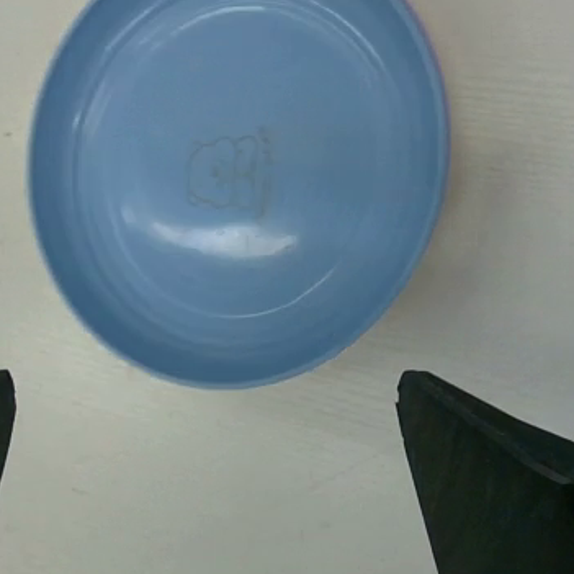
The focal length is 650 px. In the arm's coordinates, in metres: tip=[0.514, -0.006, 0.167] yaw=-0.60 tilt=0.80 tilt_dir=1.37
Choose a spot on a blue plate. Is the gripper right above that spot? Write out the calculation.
Blue plate: pixel (236, 152)
Where the gripper would land: (328, 301)
Error right in the picture: about -0.049 m
Error up in the picture: about 0.066 m
Picture right, in the arm's axes = (cos(yaw), sin(yaw)) = (cos(-0.60), sin(-0.60)) = (0.825, -0.565)
Picture up, in the arm's axes = (-sin(yaw), cos(yaw)) = (0.565, 0.825)
Move = error right * picture right + error up * picture up = -0.049 * (0.825, -0.565) + 0.066 * (0.565, 0.825) = (-0.003, 0.082) m
Goal = tip + move = (0.514, -0.006) + (-0.003, 0.082) = (0.511, 0.076) m
Distance to move = sqrt((-0.003)^2 + 0.082^2) = 0.082 m
Lined up (within 0.02 m)? 0.082 >= 0.02, so no
